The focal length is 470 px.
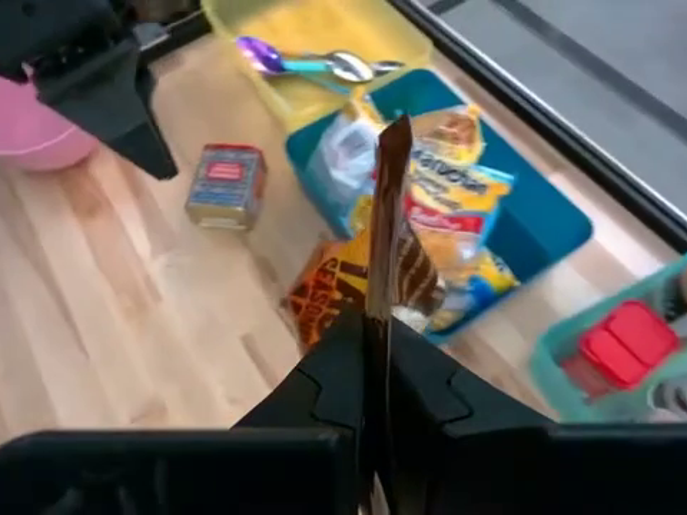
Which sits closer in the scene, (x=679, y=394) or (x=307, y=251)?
(x=679, y=394)

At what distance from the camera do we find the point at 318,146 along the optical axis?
1.543ft

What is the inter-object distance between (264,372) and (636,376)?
0.983 ft

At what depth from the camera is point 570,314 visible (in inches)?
17.59

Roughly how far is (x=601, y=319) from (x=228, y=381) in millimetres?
320

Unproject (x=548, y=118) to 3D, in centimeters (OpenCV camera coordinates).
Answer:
(23.5, -16.0, 53.7)

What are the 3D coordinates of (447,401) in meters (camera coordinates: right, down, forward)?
(0.015, 0.020, 0.067)

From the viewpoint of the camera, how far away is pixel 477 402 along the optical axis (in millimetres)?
66

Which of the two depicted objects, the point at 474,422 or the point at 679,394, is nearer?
the point at 474,422

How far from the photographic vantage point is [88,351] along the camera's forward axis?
1.468ft

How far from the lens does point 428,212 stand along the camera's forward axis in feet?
1.282

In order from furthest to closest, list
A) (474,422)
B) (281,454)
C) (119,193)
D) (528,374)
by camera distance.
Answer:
1. (119,193)
2. (528,374)
3. (474,422)
4. (281,454)

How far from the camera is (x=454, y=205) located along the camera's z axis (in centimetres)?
39.7

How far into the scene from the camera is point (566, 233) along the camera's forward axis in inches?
17.34

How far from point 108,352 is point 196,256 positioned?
12.7 centimetres

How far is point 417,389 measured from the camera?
0.071m

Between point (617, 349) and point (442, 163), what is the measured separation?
0.193 m

